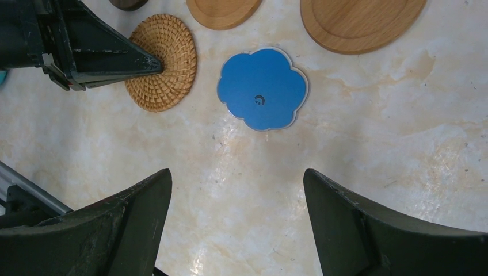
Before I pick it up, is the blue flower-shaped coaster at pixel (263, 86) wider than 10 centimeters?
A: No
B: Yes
A
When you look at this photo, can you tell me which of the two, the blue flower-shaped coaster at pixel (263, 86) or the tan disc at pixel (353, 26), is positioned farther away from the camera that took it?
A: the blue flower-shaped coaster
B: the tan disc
A
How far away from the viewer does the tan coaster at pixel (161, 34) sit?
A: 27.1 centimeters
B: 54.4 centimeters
A
